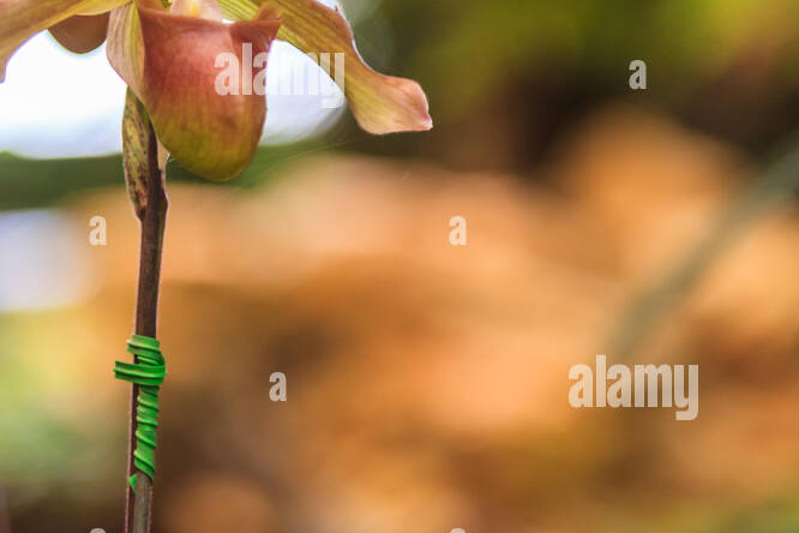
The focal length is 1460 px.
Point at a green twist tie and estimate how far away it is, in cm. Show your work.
Position in the image: (144, 397)
Edge pixels: (134, 487), (143, 336)
Span in pixels = sqrt((143 - 134)^2 + (487 - 336)^2) = 151 px
Real span ≈ 2.2 cm
Depth = focal length * real span / span in pixels = 1460 * 2.2 / 151 = 21.3 cm
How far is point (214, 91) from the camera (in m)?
0.20
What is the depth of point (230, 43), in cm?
20.5
